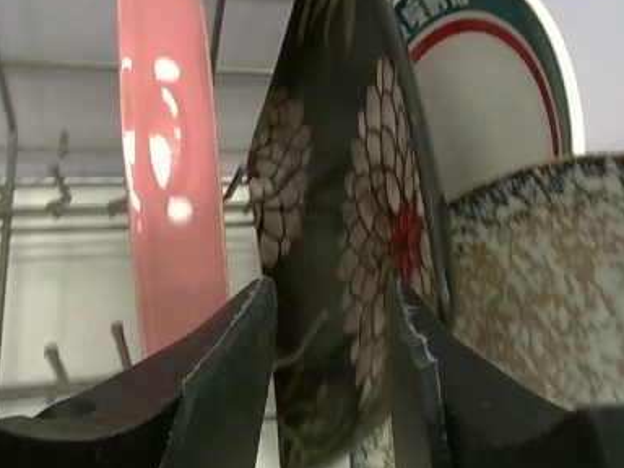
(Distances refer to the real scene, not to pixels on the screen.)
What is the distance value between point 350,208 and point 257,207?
119mm

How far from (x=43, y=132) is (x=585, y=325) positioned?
1.052ft

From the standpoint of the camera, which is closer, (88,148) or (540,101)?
(540,101)

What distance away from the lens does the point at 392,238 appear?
0.225m

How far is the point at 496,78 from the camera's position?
0.276 metres

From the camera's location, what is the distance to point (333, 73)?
262mm

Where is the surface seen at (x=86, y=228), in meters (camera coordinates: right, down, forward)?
(-0.131, -0.003, 0.382)

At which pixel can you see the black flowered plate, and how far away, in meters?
(342,186), 0.267 meters

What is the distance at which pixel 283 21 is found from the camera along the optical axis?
342 millimetres

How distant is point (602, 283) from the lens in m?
0.189

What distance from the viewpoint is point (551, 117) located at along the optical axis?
23.6 cm

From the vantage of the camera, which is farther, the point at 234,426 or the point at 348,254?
the point at 348,254

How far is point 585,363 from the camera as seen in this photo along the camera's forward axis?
0.648 feet

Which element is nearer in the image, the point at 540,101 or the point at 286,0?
the point at 540,101

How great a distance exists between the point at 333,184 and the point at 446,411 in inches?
7.99

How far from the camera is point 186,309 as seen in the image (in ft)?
0.596

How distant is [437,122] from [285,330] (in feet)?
0.431

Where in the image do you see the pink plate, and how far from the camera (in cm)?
(169, 151), 17.5 cm

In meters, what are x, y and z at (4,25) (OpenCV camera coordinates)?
(-0.150, -0.102, 0.318)
